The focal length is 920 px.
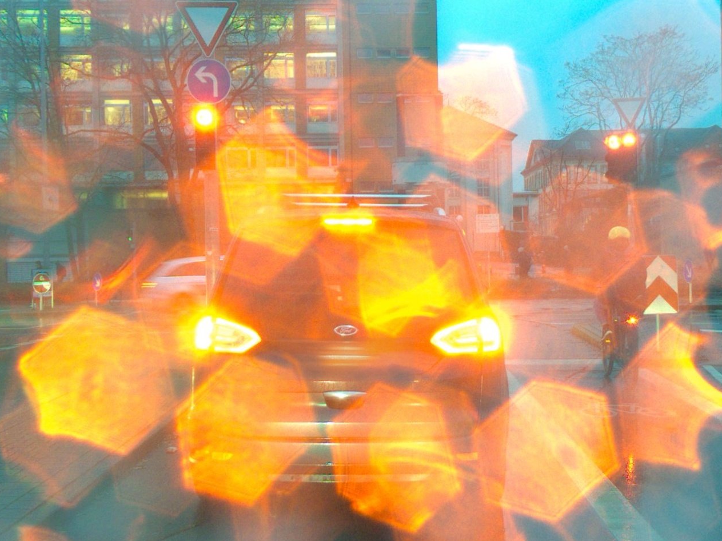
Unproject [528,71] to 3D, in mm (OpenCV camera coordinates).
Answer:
(2851, -3234, 15516)

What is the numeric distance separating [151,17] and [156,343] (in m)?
4.17

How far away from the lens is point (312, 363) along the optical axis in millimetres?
4719

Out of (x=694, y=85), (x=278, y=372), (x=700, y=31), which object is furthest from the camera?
(x=700, y=31)

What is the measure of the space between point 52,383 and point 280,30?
19.4 meters

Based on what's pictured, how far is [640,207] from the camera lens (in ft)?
40.4

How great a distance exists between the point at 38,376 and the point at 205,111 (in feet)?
61.3

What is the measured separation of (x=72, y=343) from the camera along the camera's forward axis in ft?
95.9

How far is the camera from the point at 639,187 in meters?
12.3

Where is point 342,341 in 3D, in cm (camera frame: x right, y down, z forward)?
(-9, 35, 471)

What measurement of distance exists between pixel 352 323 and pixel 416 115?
74.5m

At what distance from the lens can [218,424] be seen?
4.75m

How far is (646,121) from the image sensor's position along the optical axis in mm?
12182

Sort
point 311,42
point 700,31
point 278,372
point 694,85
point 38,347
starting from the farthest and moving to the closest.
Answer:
point 38,347 > point 700,31 > point 311,42 > point 694,85 > point 278,372

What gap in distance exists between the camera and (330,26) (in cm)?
1272

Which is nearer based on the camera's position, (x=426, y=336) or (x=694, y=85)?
(x=426, y=336)

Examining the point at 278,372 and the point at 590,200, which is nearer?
the point at 278,372

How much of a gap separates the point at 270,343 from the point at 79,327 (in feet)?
85.6

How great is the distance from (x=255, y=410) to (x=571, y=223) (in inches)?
341

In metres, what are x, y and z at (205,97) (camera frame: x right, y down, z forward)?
(-2.10, -2.22, 12.57)

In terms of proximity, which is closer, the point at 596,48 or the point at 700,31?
the point at 596,48

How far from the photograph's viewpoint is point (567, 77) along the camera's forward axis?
15.3 m

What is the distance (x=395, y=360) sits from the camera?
15.4 ft
